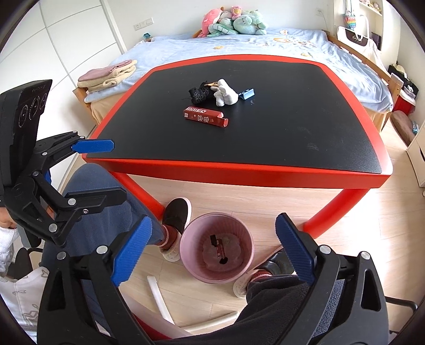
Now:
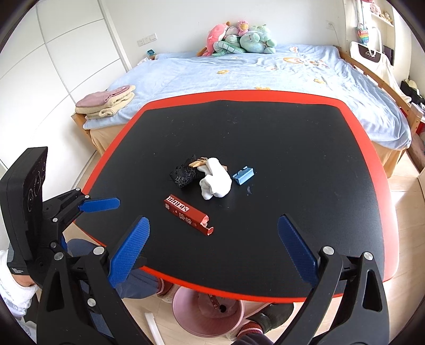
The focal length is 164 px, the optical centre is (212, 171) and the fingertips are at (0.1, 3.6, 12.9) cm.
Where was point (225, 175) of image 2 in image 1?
[232, 92]
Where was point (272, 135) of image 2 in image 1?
[266, 76]
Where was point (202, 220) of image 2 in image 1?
[218, 115]
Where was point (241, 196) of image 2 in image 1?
[246, 106]
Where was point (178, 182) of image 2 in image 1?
[195, 97]
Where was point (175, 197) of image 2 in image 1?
[193, 107]
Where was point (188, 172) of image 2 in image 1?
[203, 91]
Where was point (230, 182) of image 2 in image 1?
[237, 96]
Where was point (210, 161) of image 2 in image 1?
[220, 81]
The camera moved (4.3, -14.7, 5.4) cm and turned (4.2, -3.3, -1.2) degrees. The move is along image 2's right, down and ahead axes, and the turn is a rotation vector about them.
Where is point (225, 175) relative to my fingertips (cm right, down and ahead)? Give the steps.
Same point in image 1: (232, 92)
Lens distortion: too large to triangulate
Depth ≈ 25.4 cm
Right of the camera = (x − centre x) × depth / focal length = (225 − 212) × 25.4 / 164 = 2.0 cm
Down from the camera = (y − centre y) × depth / focal length = (175 − 171) × 25.4 / 164 = 0.6 cm
Offset = (right, down, depth) − fingertips = (2.0, 0.6, 25.4) − (0.1, 3.6, 12.9) = (1.9, -3.0, 12.5) cm
Between the fingers? no
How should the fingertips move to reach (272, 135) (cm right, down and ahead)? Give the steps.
Same point in image 1: (266, 76)
Lens distortion: too large to triangulate
Depth ≈ 32.0 cm
Right of the camera ≈ 12.5 cm
Down from the camera ≈ -7.6 cm
Offset = (right, down, depth) − fingertips = (12.5, -7.6, 32.0) − (0.1, 3.6, 12.9) = (12.4, -11.2, 19.1) cm
Between the fingers? no
